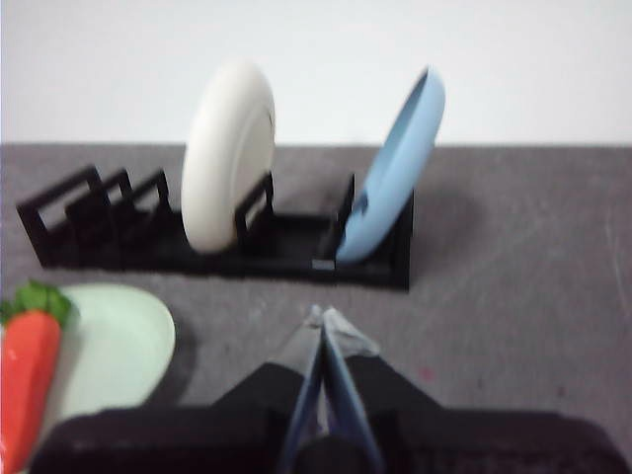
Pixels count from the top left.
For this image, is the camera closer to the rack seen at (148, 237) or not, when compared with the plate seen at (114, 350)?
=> No
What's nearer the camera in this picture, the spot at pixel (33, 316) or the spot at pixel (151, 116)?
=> The spot at pixel (33, 316)
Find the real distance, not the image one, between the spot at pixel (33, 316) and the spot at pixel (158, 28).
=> About 592 millimetres
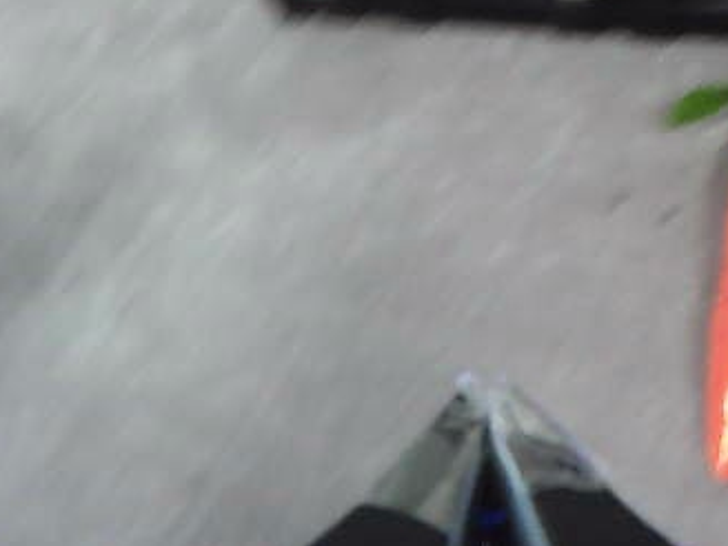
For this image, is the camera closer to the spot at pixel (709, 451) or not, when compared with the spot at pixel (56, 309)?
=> Yes
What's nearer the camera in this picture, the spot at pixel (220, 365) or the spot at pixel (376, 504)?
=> The spot at pixel (376, 504)
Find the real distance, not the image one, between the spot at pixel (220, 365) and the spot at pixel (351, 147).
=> About 126 millimetres
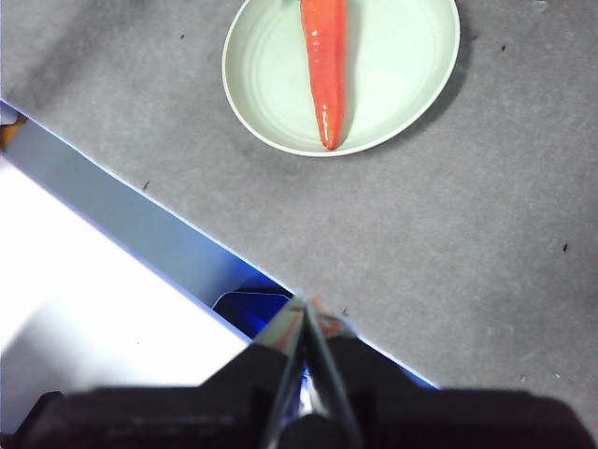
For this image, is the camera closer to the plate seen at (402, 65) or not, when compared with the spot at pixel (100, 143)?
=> Yes
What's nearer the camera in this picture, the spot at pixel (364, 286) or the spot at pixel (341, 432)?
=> The spot at pixel (341, 432)
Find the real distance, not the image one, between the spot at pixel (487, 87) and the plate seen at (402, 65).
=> About 70 millimetres
